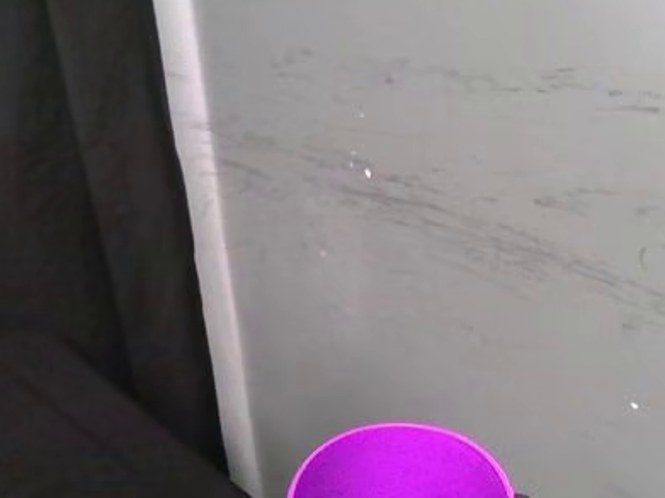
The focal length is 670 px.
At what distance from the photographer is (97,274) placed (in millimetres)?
873

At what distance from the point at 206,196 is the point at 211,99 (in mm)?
139

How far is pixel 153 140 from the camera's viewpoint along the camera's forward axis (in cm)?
88.4

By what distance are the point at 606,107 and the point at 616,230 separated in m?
0.092

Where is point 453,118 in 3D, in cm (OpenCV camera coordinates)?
(10.9, -11.7, 61.3)

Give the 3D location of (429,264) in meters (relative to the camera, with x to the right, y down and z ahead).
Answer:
(0.099, 0.016, 0.684)

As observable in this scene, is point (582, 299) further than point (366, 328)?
No

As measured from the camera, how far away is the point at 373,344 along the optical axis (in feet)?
2.597

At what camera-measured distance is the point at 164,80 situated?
908 mm

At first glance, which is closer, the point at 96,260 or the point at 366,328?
the point at 366,328

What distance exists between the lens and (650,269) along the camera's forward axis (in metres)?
0.498

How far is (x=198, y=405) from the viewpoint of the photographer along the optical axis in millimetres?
1017

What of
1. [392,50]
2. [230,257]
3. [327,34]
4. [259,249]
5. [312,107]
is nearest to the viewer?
[392,50]

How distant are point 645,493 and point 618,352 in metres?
0.130

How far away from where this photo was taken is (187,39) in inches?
36.10

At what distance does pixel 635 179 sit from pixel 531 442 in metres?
0.282

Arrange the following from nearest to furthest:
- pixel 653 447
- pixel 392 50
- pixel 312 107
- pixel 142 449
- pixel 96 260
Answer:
pixel 653 447 < pixel 142 449 < pixel 392 50 < pixel 312 107 < pixel 96 260

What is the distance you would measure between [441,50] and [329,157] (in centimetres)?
20.5

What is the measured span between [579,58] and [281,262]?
0.501m

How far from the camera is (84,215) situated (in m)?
0.843

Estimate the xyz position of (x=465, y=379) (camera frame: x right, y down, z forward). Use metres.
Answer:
(0.138, 0.137, 0.686)

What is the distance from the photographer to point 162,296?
93.1cm

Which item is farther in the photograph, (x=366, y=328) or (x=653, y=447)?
(x=366, y=328)
